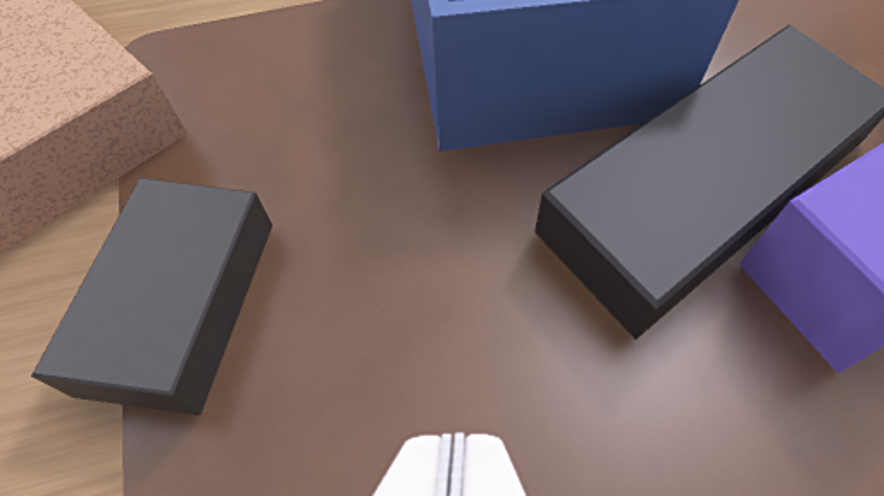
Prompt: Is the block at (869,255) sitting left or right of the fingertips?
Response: right

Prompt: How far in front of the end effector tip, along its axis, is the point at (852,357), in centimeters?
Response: around 4.8 cm

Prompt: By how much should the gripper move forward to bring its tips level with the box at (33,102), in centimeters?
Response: around 8.5 cm

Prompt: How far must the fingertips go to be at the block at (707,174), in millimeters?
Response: around 112 mm

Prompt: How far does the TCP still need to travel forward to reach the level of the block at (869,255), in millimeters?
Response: around 44 mm

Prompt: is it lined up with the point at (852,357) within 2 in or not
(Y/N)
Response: N

